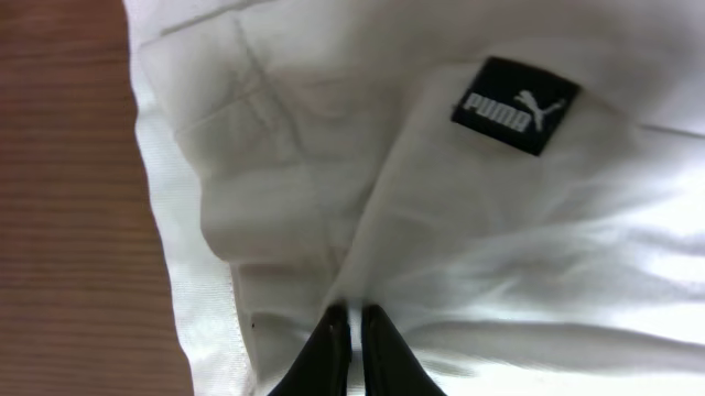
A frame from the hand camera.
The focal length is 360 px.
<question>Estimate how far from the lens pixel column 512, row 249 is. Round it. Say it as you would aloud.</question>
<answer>Ten centimetres.</answer>
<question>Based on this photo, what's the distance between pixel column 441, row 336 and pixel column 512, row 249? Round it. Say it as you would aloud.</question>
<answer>Three centimetres.</answer>
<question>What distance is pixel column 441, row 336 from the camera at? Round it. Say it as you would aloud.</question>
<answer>Ten centimetres.</answer>
